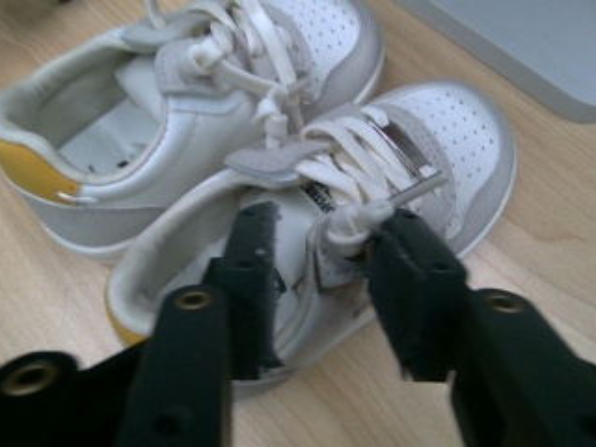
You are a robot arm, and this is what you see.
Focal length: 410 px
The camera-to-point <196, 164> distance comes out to 0.12 m.
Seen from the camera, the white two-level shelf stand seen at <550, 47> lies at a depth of 0.19 m.
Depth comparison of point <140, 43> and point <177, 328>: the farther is point <140, 43>.
